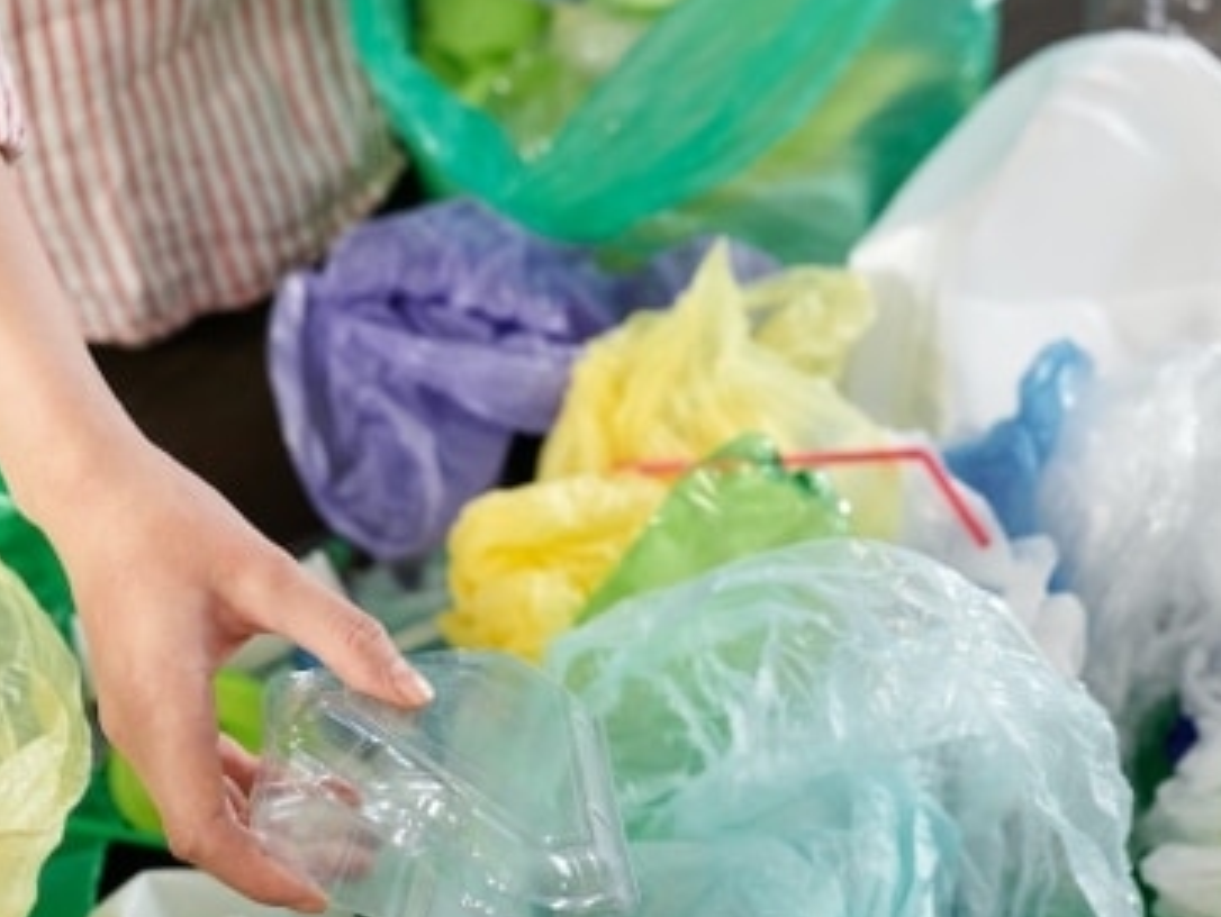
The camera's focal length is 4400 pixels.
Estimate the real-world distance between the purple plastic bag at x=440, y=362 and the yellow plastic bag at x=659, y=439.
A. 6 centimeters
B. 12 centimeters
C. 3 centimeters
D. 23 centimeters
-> B. 12 centimeters
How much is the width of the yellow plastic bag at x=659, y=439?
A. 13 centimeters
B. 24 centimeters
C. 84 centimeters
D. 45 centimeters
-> A. 13 centimeters
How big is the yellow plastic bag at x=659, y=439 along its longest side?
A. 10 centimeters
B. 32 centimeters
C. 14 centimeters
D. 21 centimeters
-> D. 21 centimeters
